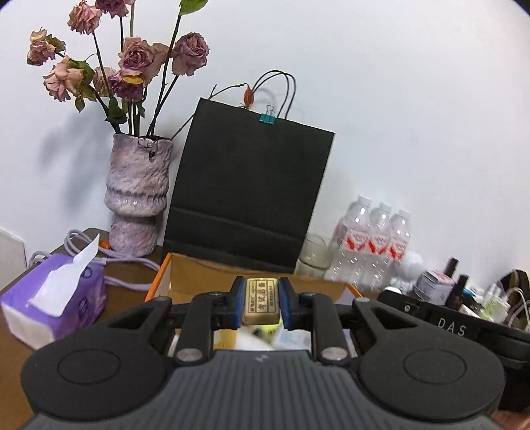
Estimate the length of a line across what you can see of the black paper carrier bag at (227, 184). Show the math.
Physical size ~ 25.2 cm
Edges: (177, 172), (313, 207)
Apparent size = sqrt((313 - 177)**2 + (207 - 172)**2) = 140 px
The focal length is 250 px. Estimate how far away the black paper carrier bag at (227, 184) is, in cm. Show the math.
Distance = focal length * physical size / apparent size = 250 * 25.2 / 140 = 45.0 cm
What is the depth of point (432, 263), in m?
0.646
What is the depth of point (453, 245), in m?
0.635
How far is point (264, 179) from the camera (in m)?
0.437
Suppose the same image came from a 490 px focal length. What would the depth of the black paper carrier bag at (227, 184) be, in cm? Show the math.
Distance = focal length * physical size / apparent size = 490 * 25.2 / 140 = 88.2 cm
